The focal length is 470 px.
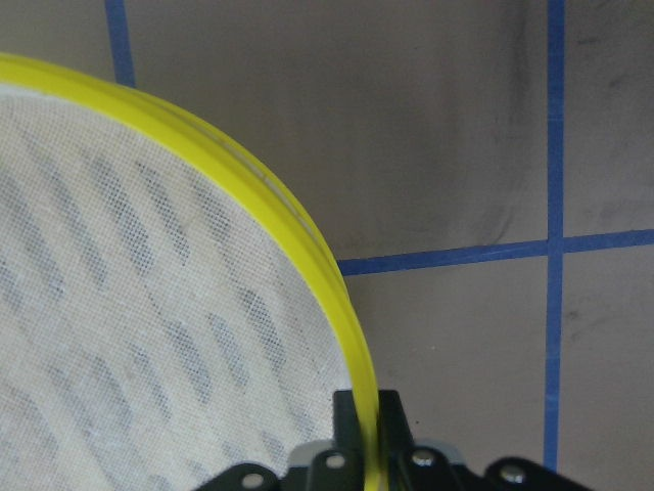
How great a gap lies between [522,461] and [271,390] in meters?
0.085

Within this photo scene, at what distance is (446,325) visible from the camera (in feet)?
0.970

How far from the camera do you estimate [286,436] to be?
16.4 centimetres

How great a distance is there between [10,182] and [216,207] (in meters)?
0.062

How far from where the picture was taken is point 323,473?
0.108 meters

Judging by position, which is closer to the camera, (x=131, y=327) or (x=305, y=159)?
(x=131, y=327)

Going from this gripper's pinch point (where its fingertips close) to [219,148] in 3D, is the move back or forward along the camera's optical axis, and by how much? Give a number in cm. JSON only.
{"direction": "back", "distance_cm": 4.7}

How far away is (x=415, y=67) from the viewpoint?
0.865 ft

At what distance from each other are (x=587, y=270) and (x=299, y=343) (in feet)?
0.728

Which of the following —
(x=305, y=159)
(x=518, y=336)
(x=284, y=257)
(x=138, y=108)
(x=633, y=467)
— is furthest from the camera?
(x=633, y=467)

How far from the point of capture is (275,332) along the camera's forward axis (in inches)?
6.12

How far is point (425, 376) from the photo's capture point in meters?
0.301

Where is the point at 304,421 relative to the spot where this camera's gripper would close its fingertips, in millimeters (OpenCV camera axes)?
(-21, 1, 2)

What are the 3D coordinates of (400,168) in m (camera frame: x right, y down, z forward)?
(0.039, -0.043, 0.274)

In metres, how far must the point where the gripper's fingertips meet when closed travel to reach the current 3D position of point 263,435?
0.037

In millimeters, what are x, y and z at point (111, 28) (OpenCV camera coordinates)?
(-116, -113, 247)

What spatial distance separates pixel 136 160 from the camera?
5.47 inches

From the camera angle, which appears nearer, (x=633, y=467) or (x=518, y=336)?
(x=518, y=336)

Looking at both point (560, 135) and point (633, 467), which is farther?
point (633, 467)

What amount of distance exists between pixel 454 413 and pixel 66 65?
30.7cm

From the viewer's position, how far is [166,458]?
170 mm

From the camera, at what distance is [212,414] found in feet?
0.543

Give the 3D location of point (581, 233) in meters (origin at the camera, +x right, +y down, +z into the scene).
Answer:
(0.153, -0.005, 0.291)

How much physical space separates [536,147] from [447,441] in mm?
195

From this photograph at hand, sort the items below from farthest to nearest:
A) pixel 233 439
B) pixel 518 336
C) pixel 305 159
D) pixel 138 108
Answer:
pixel 518 336 → pixel 305 159 → pixel 233 439 → pixel 138 108

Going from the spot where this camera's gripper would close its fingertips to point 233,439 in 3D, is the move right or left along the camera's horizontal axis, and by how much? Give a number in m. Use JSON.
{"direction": "left", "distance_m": 0.046}

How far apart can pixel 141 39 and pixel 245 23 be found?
0.056m
